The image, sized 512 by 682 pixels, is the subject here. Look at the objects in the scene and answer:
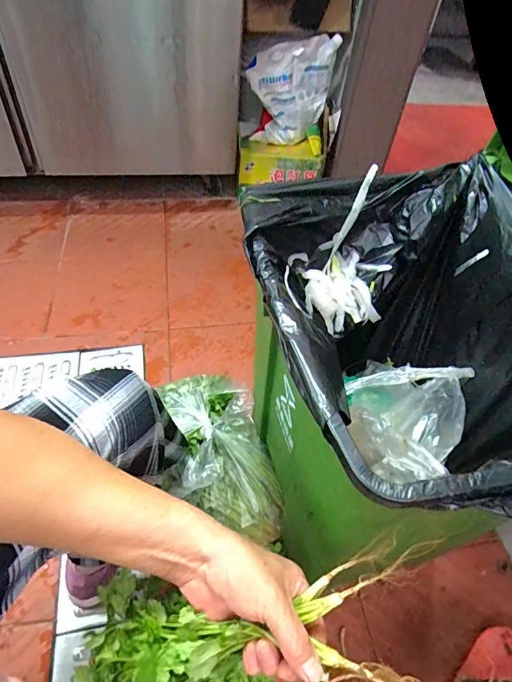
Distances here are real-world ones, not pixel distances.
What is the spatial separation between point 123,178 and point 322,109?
2.334 feet

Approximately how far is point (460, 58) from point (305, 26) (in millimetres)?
1386

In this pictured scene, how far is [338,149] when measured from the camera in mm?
1347

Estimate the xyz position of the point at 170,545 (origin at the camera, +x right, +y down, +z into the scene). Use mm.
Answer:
(-64, 153, 314)

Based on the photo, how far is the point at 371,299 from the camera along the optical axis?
576mm

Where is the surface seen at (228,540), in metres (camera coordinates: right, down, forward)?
(-0.021, 0.152, 0.323)

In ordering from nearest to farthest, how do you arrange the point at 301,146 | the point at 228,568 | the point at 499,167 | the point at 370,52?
the point at 228,568, the point at 499,167, the point at 370,52, the point at 301,146

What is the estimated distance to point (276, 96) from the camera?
125.8cm

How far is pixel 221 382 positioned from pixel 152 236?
800 millimetres

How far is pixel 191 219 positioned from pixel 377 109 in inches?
26.75

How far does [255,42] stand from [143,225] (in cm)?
64.3

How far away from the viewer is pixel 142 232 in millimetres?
1423

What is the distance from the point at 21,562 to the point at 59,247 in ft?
3.849

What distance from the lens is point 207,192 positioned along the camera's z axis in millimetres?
1516

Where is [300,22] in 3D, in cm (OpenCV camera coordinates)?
(12.8, -91.9, 121.9)

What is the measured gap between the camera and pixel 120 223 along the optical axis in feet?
4.742

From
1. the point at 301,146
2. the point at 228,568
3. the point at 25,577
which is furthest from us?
the point at 301,146

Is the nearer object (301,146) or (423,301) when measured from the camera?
(423,301)

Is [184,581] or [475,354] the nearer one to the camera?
[184,581]

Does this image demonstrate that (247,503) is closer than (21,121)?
Yes

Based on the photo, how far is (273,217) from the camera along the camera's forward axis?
44.7 centimetres

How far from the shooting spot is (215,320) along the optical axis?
1.137 meters

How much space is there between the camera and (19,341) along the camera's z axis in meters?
1.068
